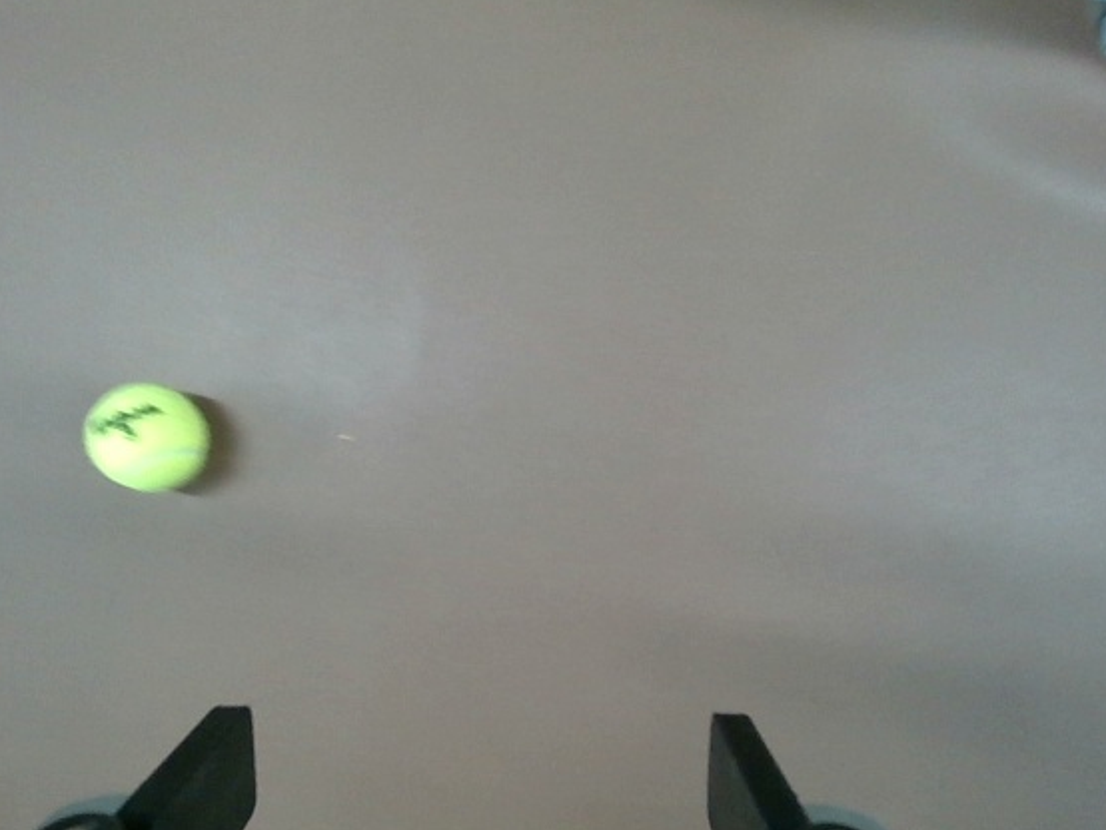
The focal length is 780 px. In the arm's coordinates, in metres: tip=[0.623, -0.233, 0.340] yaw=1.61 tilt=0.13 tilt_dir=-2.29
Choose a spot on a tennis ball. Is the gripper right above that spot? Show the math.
Tennis ball: pixel (146, 435)
Where the gripper would land: (566, 557)
Offset right in the picture ≈ -0.253 m
Offset up in the picture ≈ 0.084 m
Picture right, in the arm's axes = (cos(yaw), sin(yaw)) = (cos(1.61), sin(1.61)) = (-0.039, 0.999)
Picture up, in the arm's axes = (-sin(yaw), cos(yaw)) = (-0.999, -0.039)
Move = offset right × picture right + offset up × picture up = -0.253 × (-0.039, 0.999) + 0.084 × (-0.999, -0.039) = (-0.074, -0.256) m
Goal = tip + move = (0.623, -0.233) + (-0.074, -0.256) = (0.549, -0.489) m
Length of the move = √((-0.074)² + (-0.256)²) = 0.266 m
Lined up (within 0.02 m)? 0.266 ≥ 0.02, so no
